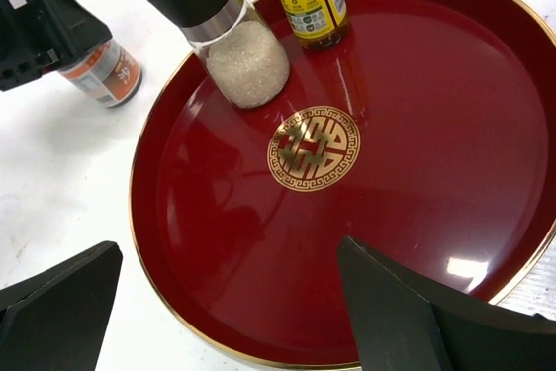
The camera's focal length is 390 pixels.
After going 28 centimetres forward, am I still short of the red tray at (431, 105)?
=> no
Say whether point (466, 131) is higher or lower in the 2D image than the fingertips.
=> Point (466, 131) is higher in the 2D image.
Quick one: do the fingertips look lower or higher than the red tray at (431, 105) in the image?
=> The fingertips are lower in the image.
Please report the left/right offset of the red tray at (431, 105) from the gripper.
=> About 13.2 centimetres right.
